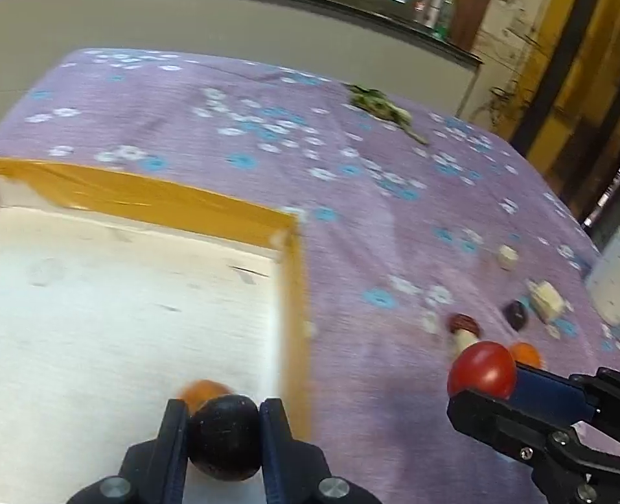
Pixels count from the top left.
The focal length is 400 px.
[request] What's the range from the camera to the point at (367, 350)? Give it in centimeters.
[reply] 25.8 centimeters from the camera.
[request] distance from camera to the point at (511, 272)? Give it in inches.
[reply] Roughly 16.0 inches.
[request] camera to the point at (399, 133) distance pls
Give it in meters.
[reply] Approximately 0.584 meters.
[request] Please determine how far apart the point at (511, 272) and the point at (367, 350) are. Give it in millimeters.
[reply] 244 millimeters or so.
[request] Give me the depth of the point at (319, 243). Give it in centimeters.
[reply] Close to 32.1 centimeters.
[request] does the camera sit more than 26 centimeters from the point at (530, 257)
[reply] yes
